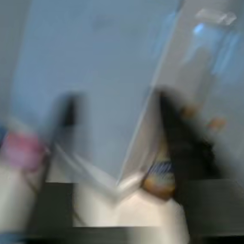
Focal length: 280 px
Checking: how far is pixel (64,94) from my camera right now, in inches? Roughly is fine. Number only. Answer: 29
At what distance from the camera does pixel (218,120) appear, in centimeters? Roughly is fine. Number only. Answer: 116
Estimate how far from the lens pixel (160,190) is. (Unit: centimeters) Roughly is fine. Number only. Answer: 71
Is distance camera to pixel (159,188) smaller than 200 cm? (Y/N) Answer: Y.
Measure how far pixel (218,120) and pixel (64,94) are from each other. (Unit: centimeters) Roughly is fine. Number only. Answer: 69
